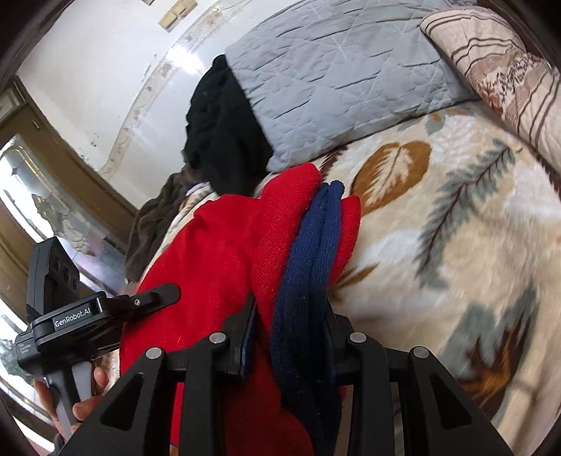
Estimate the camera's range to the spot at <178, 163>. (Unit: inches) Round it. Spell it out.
Thirty-nine inches.
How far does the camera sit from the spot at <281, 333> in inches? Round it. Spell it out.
Three inches.
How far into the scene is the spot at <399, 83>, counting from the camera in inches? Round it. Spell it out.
Eleven inches.
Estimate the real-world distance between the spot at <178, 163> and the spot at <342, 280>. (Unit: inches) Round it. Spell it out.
Forty-one inches.
